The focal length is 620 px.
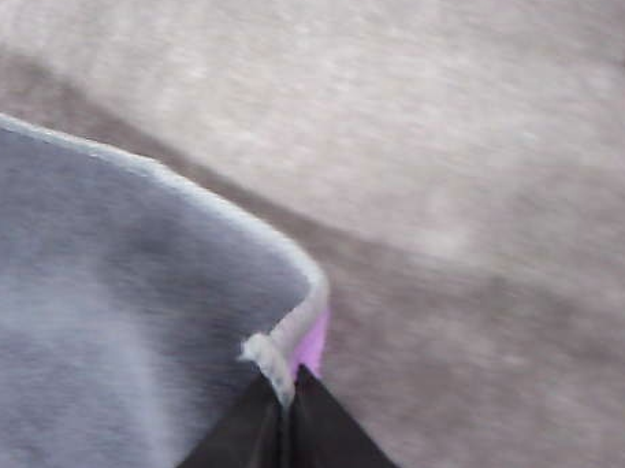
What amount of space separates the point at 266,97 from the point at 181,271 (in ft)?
0.182

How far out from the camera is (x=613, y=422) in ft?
0.416

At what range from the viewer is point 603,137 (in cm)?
13.7

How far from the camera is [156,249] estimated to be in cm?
18.1

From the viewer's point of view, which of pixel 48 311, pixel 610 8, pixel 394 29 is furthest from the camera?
pixel 48 311

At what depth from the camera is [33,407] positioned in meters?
0.191

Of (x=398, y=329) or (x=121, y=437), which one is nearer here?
(x=398, y=329)

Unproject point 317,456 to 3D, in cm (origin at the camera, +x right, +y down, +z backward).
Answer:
(0.1, 3.2, -8.8)

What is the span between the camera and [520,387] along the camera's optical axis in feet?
0.442

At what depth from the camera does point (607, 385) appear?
12.8 cm

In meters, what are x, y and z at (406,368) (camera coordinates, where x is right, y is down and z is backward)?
(0.022, 0.032, -0.146)

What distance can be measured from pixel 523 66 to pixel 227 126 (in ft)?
0.267

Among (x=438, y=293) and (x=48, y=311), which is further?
(x=48, y=311)

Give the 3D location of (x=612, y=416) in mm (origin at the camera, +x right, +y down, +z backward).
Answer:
(60, 37, -127)

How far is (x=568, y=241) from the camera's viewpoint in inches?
5.36

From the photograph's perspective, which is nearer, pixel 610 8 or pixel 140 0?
pixel 610 8

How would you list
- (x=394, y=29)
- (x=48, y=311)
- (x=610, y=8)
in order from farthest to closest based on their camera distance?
(x=48, y=311) > (x=394, y=29) > (x=610, y=8)

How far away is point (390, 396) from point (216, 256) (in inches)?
2.40

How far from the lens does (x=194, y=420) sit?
0.544 feet

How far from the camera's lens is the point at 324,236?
0.161 m

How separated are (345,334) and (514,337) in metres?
0.040

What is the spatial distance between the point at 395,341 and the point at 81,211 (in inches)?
4.33
